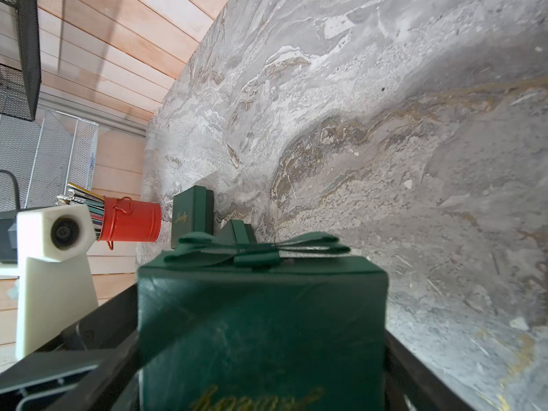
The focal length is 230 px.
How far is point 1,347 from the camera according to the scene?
49.8cm

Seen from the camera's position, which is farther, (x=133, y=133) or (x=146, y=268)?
(x=133, y=133)

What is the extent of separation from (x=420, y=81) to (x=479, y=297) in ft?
0.449

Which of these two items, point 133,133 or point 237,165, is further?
point 133,133

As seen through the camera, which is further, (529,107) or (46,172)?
(46,172)

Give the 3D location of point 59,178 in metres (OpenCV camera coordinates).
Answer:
(-0.530, -0.062, 0.536)

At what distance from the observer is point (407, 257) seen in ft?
0.539

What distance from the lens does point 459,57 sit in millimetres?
156

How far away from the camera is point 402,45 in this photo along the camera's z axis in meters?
0.182

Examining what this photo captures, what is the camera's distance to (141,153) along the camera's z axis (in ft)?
2.472

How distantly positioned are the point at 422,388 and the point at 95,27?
2.274 ft

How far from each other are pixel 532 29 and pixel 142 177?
788 mm

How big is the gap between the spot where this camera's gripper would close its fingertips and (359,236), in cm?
12.2

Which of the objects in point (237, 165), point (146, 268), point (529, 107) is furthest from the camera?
point (237, 165)

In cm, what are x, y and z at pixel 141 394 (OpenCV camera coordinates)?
(-4.2, 5.6, 7.2)

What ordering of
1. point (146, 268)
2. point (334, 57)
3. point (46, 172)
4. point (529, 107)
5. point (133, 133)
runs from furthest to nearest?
point (133, 133), point (46, 172), point (334, 57), point (529, 107), point (146, 268)

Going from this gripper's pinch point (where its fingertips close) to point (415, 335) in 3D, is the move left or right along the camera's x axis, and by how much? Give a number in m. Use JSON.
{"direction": "right", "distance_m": 0.096}

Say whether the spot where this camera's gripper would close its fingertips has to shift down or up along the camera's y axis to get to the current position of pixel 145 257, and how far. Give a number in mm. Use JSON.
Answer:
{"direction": "down", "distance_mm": 76}

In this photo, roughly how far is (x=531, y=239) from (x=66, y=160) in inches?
31.32

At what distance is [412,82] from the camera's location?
0.174 m

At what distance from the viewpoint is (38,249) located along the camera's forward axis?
0.404ft

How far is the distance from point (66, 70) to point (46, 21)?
0.425 ft

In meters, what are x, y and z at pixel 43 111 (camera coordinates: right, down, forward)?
(-0.573, -0.217, 0.535)

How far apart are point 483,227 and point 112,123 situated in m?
0.873

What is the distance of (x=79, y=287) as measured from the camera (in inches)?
5.69

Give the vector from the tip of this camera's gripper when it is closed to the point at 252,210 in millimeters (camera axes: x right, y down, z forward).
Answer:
(-24, -44, 194)

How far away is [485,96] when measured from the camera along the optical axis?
0.145m
